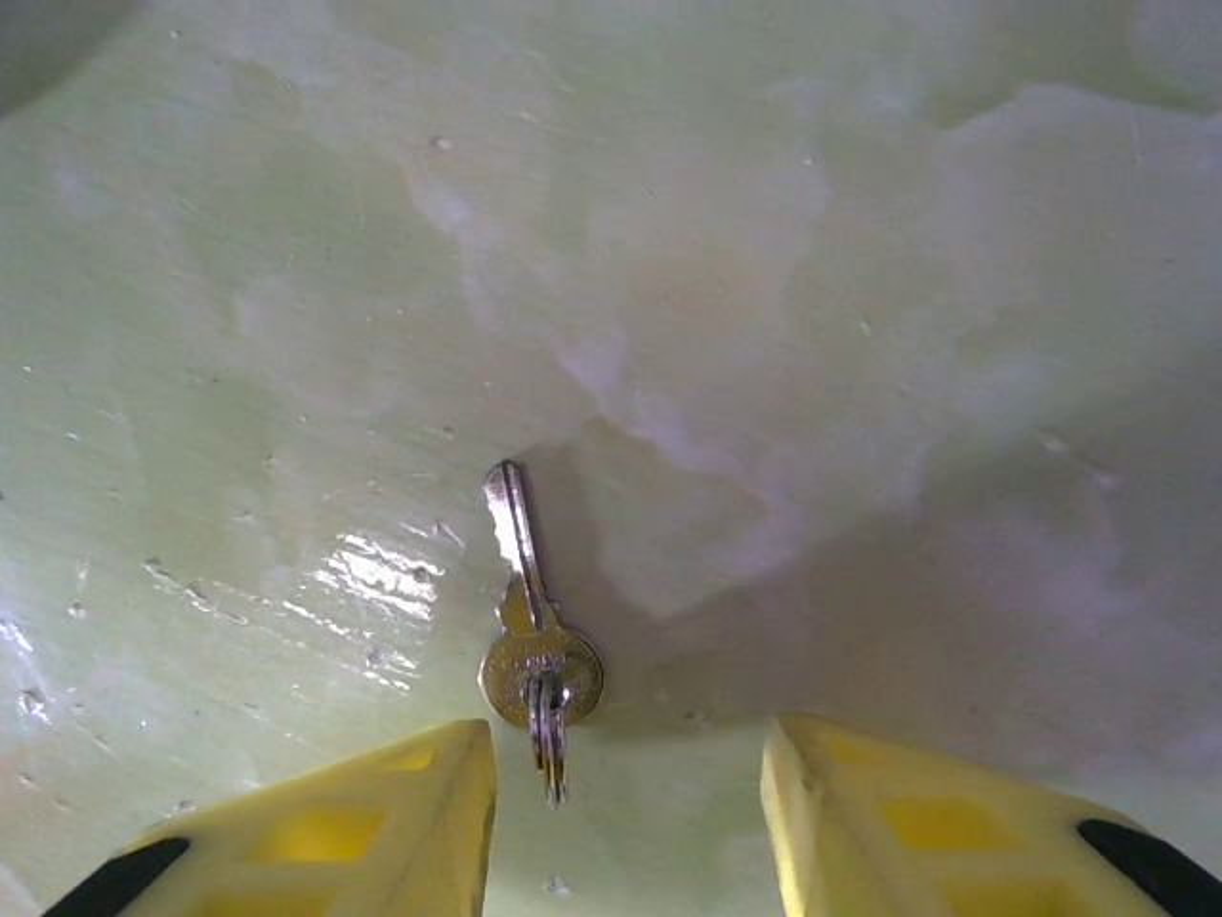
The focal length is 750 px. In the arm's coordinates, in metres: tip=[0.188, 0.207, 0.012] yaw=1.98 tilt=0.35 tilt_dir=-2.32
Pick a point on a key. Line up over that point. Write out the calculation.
Key: at (541, 673)
Where the gripper would land: (633, 739)
Offset right in the picture: about -0.012 m
Offset up in the picture: about 0.008 m
Picture right, in the arm's axes = (cos(yaw), sin(yaw)) = (cos(1.98), sin(1.98)) = (-0.398, 0.917)
Picture up, in the arm's axes = (-sin(yaw), cos(yaw)) = (-0.917, -0.398)
Move = offset right * picture right + offset up * picture up = -0.012 * (-0.398, 0.917) + 0.008 * (-0.917, -0.398) = (-0.003, -0.014) m
Target = tip + move = (0.188, 0.207) + (-0.003, -0.014) = (0.185, 0.193) m
Distance to move = sqrt((-0.003)^2 + (-0.014)^2) = 0.014 m
Lined up already (within 0.02 m)? 0.014 < 0.02, so yes
